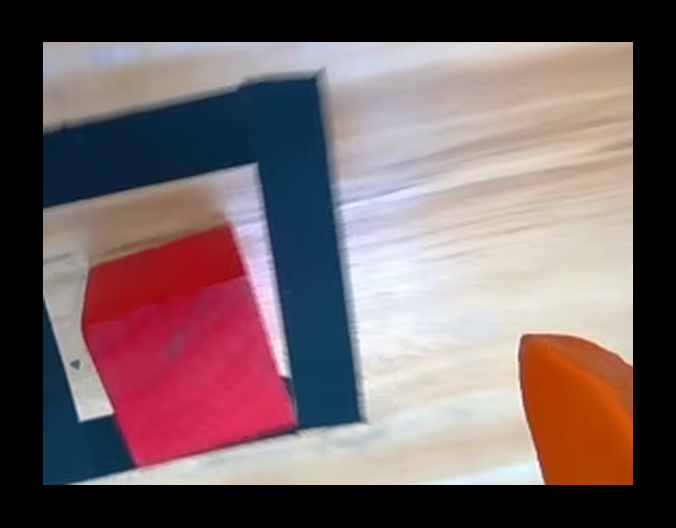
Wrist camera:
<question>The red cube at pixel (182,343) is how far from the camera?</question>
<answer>Approx. 18.5 cm.</answer>
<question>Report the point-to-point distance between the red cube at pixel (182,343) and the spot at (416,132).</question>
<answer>Approx. 8.5 cm.</answer>
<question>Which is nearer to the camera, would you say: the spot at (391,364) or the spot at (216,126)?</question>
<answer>The spot at (216,126).</answer>
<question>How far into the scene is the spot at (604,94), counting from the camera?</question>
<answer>Approx. 23.2 cm.</answer>
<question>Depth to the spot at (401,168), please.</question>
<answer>Approx. 22.7 cm.</answer>
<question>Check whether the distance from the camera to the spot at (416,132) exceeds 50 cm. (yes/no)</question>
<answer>No.</answer>
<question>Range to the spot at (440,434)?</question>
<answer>Approx. 25.8 cm.</answer>
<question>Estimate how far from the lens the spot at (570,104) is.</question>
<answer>Approx. 23.1 cm.</answer>
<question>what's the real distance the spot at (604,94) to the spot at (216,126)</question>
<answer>Approx. 10.1 cm.</answer>
